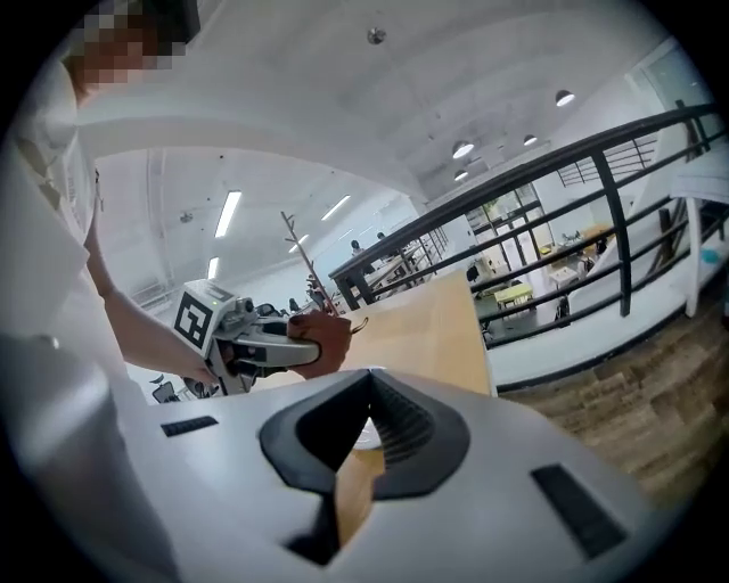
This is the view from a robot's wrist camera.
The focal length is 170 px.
quick check: the spot at pixel (x=383, y=205) or the spot at pixel (x=379, y=341) closer to cam? Use a full sentence.

Of the spot at pixel (x=383, y=205) and the spot at pixel (x=379, y=341), the shallower in depth is the spot at pixel (x=379, y=341).

Give me the depth of the spot at pixel (x=259, y=175). Give it in m. Use a full sentence.

Measured from the camera, the spot at pixel (x=259, y=175) is 2.73 m away.

What distance separates the spot at pixel (x=386, y=212) from the camera in m? Use a full sentence.

Measured from the camera, the spot at pixel (x=386, y=212) is 5.18 m away.

what depth is the spot at pixel (x=272, y=352) at
Give it in m. Use a full sentence.

Along the camera's viewing axis, the spot at pixel (x=272, y=352) is 0.18 m out.

So which is further, the spot at pixel (x=211, y=344) or the spot at pixel (x=477, y=174)? Use a full sentence.

Of the two, the spot at pixel (x=211, y=344) and the spot at pixel (x=477, y=174), the farther is the spot at pixel (x=477, y=174).

